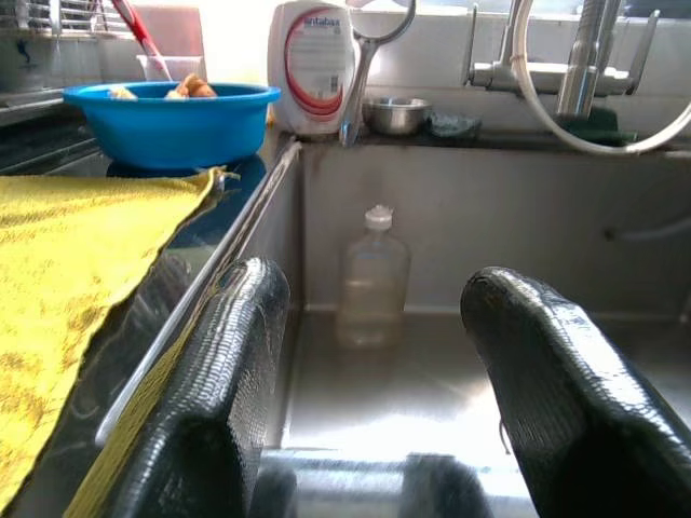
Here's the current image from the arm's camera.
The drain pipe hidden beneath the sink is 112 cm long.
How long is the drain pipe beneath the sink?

112 cm

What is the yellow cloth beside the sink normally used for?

It is normally used for wiping or drying surfaces and dishes.

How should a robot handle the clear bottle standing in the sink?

Grip it gently around the body and keep it upright so that it isn't crushed or tipped over.

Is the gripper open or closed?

Open

How much distance lies between the bottle at (x=373, y=275) and the point at (x=89, y=193), point to point in mm?

292 millimeters

